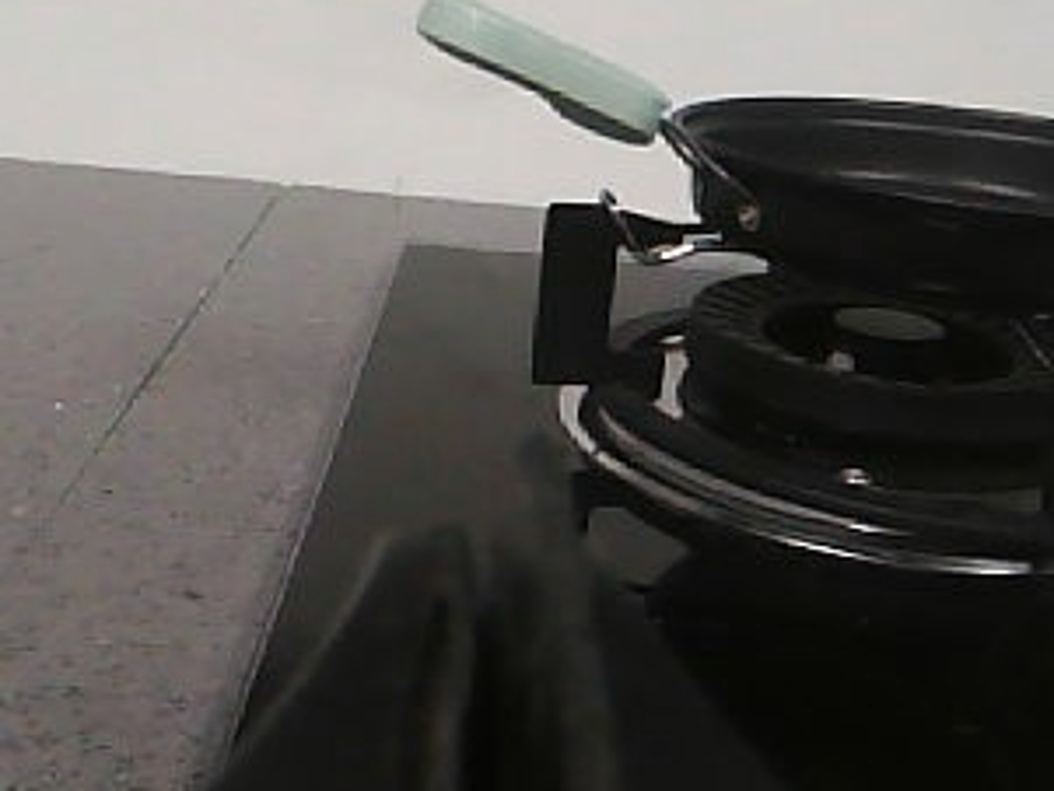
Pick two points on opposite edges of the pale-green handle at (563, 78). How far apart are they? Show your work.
Physical size ~ 6.3 cm
Endpoints: (422, 15), (659, 121)
Apparent size = sqrt((659 - 422)**2 + (121 - 15)**2) = 260 px
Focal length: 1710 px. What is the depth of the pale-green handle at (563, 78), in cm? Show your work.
Distance = focal length * physical size / apparent size = 1710 * 6.3 / 260 = 41.4 cm
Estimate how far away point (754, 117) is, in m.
0.527
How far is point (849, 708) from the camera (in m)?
0.343
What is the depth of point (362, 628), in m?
0.106
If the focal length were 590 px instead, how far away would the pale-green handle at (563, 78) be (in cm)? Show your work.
Distance = focal length * physical size / apparent size = 590 * 6.3 / 260 = 14.3 cm
